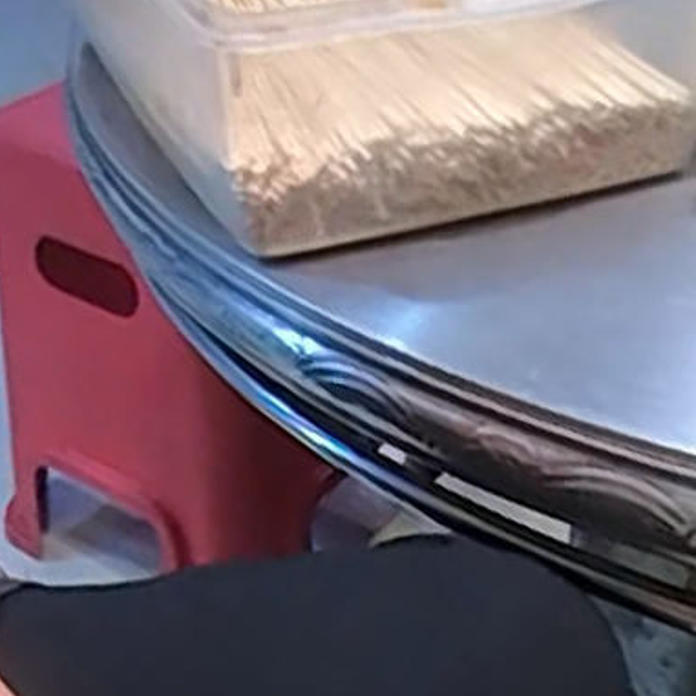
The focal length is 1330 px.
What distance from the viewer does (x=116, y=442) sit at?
3.892 ft

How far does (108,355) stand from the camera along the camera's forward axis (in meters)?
1.170

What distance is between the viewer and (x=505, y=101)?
46.5cm

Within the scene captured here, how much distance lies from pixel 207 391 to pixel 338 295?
711 mm

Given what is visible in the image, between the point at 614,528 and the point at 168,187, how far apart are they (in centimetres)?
21.1

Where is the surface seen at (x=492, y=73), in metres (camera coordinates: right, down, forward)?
(0.052, -0.099, 0.478)

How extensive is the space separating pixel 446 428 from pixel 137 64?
0.677ft

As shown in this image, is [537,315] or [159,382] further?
[159,382]

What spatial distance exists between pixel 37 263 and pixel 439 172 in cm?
78.8

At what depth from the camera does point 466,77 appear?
1.569 feet

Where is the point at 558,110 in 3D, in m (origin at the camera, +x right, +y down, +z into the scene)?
(0.073, -0.083, 0.461)

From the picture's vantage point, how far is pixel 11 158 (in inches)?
45.13

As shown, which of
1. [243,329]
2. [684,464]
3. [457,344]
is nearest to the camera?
[684,464]

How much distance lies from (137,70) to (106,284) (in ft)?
2.072

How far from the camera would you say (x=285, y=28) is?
0.397 meters

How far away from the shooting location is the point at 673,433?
356 millimetres

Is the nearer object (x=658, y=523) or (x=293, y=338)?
(x=658, y=523)

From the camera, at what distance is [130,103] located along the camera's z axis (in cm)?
52.9

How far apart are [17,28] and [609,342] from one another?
2.201 meters

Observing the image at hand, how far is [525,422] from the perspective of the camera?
0.376 m

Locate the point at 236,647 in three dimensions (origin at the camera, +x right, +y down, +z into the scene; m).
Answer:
(-0.032, 0.085, 0.379)

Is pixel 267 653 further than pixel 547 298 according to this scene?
No

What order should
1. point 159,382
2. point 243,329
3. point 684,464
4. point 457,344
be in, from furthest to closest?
1. point 159,382
2. point 243,329
3. point 457,344
4. point 684,464
